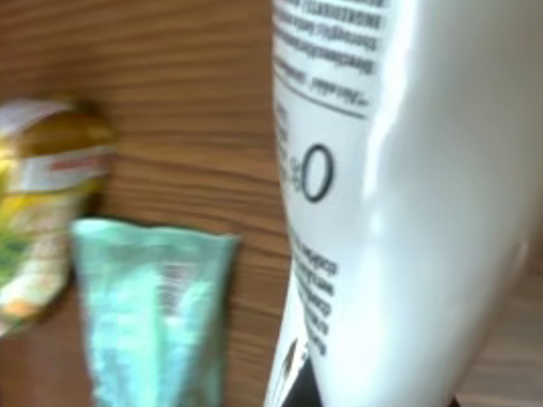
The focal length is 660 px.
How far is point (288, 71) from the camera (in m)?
0.073
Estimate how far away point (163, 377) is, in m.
0.290
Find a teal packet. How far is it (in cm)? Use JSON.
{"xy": [154, 268], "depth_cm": 29.2}
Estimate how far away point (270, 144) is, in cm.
28.2
